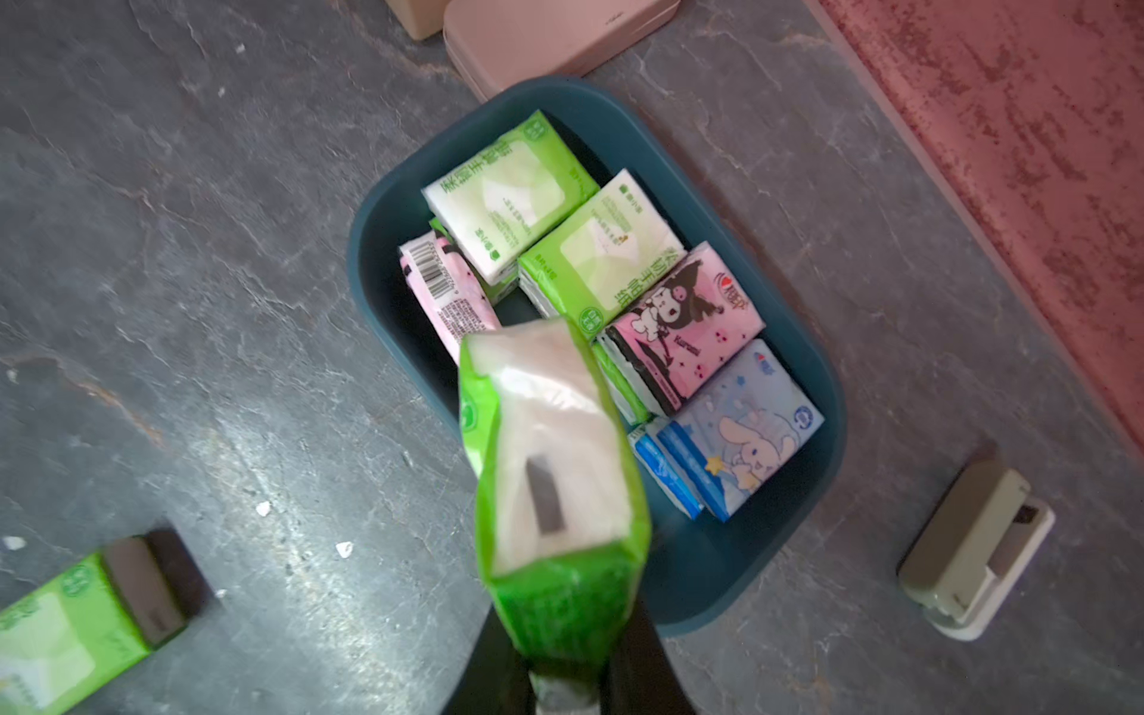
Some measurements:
If a detector's box slid from the pink cartoon-print packet at pixel (x=689, y=323) onto the barcoded pink packet at pixel (x=438, y=274) by mistake, did it slide right or left?
left

Which horizontal direction in the camera image points from the pink cartoon-print packet at pixel (x=689, y=323) toward the barcoded pink packet at pixel (x=438, y=274): right or left?
left

